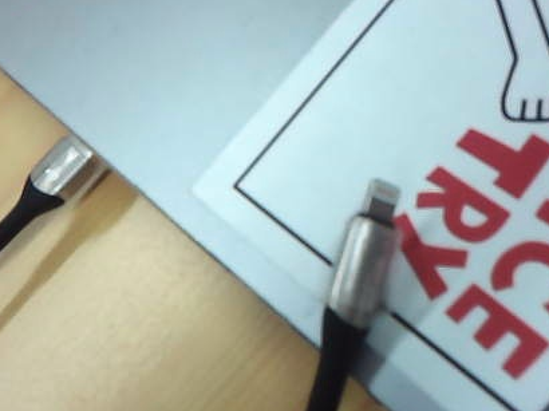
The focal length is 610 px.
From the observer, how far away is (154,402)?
0.145m

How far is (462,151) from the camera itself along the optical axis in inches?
4.72

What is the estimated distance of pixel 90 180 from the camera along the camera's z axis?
6.97 inches

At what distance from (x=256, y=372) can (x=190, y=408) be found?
0.018 meters

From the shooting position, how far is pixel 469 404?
0.329 feet

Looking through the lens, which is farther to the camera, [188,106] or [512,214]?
[188,106]

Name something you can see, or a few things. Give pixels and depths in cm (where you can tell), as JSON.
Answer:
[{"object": "laptop", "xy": [174, 51], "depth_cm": 16.0}, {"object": "charging cable", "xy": [323, 386]}]

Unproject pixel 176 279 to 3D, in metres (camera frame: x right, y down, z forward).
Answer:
(-0.026, 0.019, 0.157)

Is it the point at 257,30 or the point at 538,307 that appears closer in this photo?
the point at 538,307

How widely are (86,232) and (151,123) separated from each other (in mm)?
42

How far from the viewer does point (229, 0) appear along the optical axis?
0.160m

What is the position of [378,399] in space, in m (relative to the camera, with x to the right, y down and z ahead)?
(0.019, 0.035, 0.107)

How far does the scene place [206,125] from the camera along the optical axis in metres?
0.146

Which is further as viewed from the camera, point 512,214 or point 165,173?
point 165,173

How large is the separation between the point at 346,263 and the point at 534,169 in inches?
1.56

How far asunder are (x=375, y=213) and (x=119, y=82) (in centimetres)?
8.5

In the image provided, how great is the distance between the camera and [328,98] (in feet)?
0.449

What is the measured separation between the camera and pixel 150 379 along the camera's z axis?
14.8 centimetres
